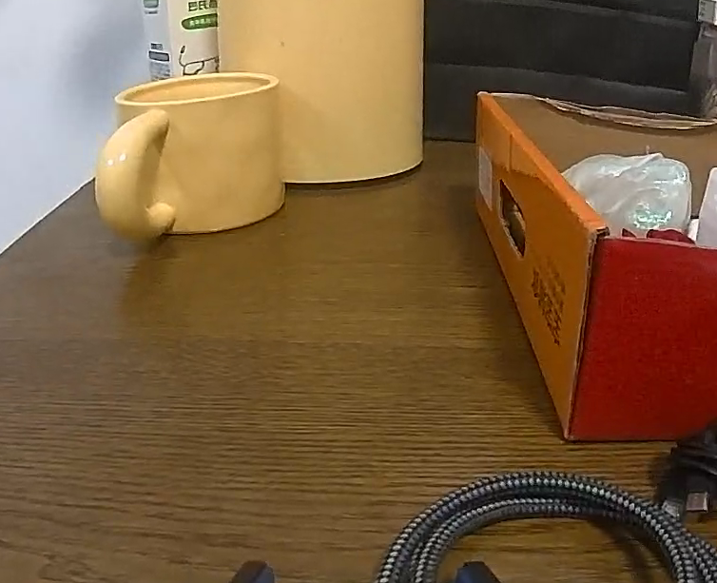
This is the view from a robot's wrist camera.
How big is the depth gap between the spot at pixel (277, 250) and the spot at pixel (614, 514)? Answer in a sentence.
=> Relative to the camera, the spot at pixel (277, 250) is deeper than the spot at pixel (614, 514) by 0.190 metres.
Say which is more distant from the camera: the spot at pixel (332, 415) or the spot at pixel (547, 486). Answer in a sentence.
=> Out of the spot at pixel (332, 415) and the spot at pixel (547, 486), the one further from the camera is the spot at pixel (332, 415).
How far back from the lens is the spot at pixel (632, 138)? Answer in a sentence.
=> Along the camera's viewing axis, the spot at pixel (632, 138) is 0.391 metres out.
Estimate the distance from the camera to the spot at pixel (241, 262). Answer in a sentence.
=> The distance between the lens and the spot at pixel (241, 262) is 0.350 metres.
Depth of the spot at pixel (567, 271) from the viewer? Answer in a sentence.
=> The spot at pixel (567, 271) has a depth from the camera of 0.212 metres.
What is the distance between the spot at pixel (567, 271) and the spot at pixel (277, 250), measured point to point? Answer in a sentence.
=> The spot at pixel (277, 250) lies at a distance from the spot at pixel (567, 271) of about 0.184 metres.
